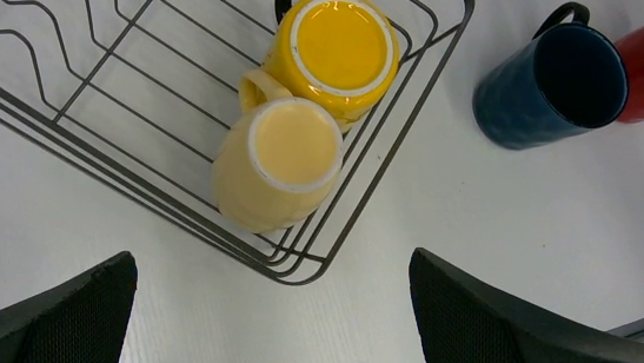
**If only the right half of the picture were kept, would the dark blue mug be cropped out?**
no

**A person stands in front of the camera, facing it. Which of their hands, right or left, is farther from the dark blue mug?**
right

